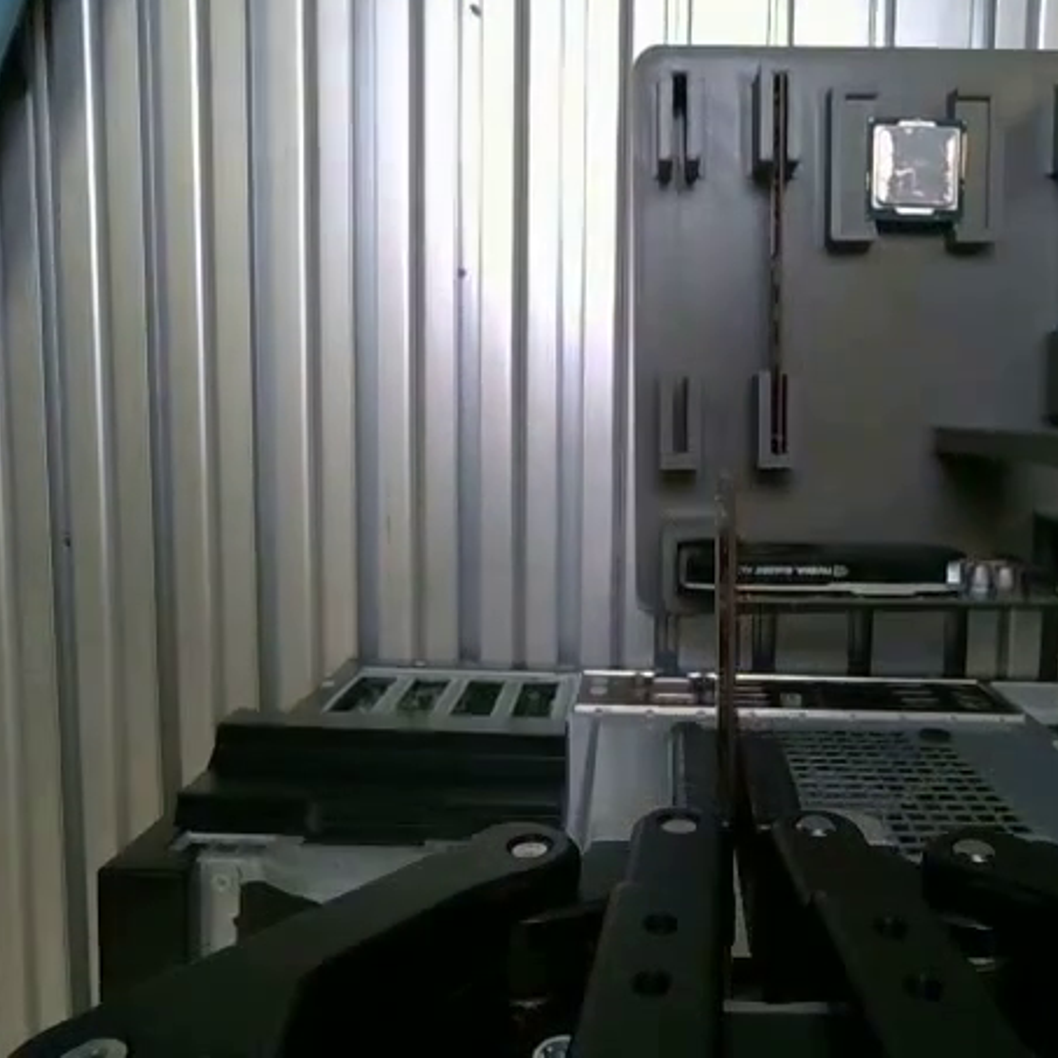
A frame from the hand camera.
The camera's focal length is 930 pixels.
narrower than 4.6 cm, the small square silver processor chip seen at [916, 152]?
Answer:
Yes.
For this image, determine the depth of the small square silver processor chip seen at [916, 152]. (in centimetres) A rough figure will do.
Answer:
About 33 cm.
